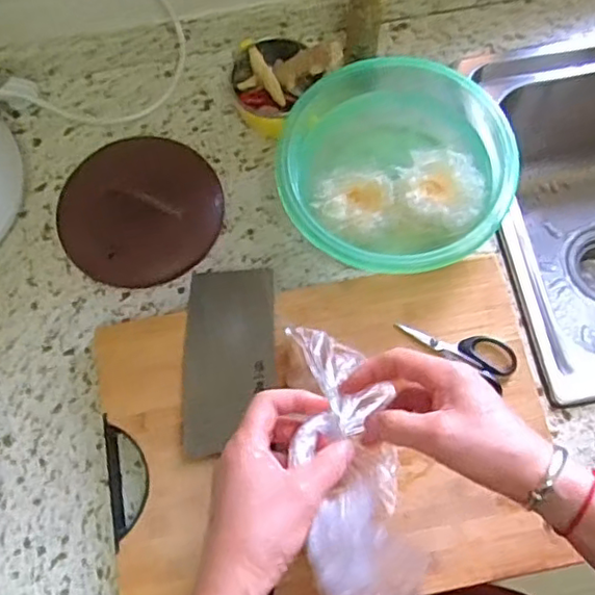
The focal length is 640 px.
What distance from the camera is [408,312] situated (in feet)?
2.014

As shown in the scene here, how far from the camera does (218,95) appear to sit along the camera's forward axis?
0.733 metres

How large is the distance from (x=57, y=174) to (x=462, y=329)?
456 millimetres

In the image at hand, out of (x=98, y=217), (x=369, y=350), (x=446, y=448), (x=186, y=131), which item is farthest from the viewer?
(x=186, y=131)

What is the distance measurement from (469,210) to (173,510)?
1.272 ft

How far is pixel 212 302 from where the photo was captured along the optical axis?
60.7 centimetres

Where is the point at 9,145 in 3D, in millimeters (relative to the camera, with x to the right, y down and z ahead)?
(-278, -146, 644)

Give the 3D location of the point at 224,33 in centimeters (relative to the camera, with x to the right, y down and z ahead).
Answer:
(-8.0, -29.0, 73.1)

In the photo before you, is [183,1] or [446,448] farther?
[183,1]

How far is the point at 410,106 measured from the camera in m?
0.685

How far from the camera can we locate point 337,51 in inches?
25.18

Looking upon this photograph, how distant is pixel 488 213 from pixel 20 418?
1.602 ft

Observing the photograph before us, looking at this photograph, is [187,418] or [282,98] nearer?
[187,418]

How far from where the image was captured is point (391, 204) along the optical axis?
24.36 inches

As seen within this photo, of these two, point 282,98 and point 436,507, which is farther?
point 282,98

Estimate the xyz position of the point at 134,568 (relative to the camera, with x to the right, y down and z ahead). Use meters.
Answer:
(-0.138, 0.230, 0.539)

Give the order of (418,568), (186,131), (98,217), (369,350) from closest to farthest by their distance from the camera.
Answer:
(418,568) < (369,350) < (98,217) < (186,131)

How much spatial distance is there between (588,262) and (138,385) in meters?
0.672

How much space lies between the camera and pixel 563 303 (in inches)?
33.57

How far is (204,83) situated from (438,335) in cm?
38.6

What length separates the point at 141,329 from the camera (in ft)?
2.041

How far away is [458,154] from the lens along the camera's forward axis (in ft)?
2.065

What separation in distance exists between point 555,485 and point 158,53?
24.31 inches
